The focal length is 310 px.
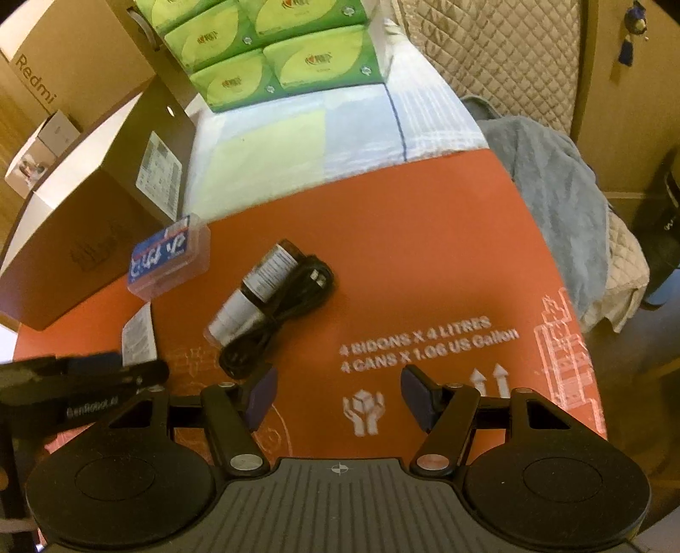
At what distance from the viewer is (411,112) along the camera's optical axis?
0.903ft

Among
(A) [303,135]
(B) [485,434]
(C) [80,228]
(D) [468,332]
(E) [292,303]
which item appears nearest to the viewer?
(B) [485,434]

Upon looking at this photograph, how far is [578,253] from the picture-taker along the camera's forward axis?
43.5cm

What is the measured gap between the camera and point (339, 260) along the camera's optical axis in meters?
0.222

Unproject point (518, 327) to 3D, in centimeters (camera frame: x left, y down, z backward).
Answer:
(-10.5, 2.0, -16.5)

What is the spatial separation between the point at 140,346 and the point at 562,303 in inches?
12.67

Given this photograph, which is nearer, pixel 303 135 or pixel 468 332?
pixel 468 332

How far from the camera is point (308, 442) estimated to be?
0.171 metres

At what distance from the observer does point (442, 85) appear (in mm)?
286

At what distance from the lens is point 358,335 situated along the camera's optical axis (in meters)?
0.193

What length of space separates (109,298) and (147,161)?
160 mm

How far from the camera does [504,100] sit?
514 mm

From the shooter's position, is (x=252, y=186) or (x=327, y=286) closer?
(x=327, y=286)

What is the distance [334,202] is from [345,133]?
93 millimetres

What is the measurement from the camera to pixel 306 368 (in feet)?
0.635

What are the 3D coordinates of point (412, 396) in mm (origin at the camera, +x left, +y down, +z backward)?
(-28, 39, -116)

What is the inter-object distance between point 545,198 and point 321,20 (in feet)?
1.386

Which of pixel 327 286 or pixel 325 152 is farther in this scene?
pixel 325 152

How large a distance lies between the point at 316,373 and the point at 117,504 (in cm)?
15.6

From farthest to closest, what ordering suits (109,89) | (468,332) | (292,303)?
(109,89)
(292,303)
(468,332)

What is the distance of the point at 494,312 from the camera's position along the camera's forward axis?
174mm

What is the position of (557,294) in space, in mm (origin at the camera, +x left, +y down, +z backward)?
(-136, 0, -164)

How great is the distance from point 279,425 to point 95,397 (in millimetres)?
111
